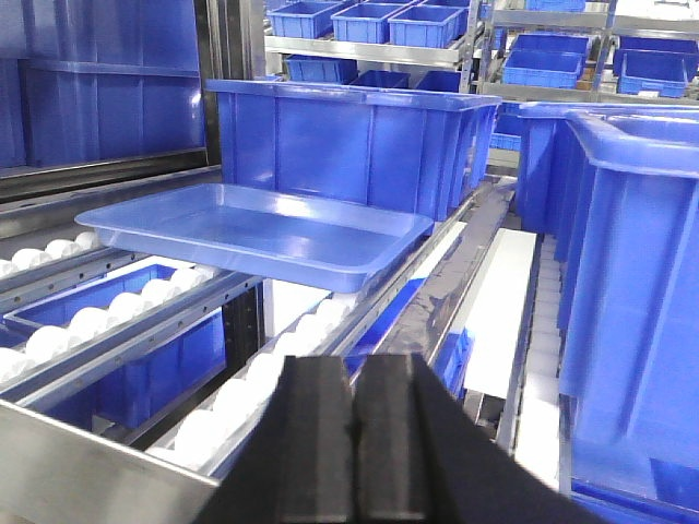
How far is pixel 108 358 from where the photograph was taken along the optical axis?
0.392 m

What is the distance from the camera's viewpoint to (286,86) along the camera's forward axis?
0.707 m

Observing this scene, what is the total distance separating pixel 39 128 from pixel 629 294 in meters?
0.863

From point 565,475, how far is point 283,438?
0.866ft

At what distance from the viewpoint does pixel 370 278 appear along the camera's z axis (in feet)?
1.559

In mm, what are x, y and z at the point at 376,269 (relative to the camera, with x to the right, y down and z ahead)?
(23, 21, 460)

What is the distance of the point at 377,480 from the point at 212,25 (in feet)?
2.975

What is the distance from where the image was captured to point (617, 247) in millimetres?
269

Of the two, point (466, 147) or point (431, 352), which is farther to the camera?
point (466, 147)

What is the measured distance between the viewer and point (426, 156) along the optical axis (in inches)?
25.81

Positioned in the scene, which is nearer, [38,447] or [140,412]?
[38,447]

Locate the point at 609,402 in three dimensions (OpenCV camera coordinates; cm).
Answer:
(14.2, 8.6, 29.7)

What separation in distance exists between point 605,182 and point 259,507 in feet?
0.830

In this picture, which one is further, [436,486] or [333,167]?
[333,167]

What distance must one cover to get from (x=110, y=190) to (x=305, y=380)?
688 mm

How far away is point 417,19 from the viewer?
102.56 inches

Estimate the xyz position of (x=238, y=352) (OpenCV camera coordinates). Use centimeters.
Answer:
(-23.5, 22.9, 115.6)

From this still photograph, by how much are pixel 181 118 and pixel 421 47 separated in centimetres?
179.4

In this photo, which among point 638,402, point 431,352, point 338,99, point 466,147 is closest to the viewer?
point 638,402

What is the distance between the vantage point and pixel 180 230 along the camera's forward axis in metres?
0.629

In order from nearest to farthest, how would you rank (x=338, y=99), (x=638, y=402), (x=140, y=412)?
(x=638, y=402) → (x=338, y=99) → (x=140, y=412)

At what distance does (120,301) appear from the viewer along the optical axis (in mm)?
433

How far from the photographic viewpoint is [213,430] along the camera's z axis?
0.290m
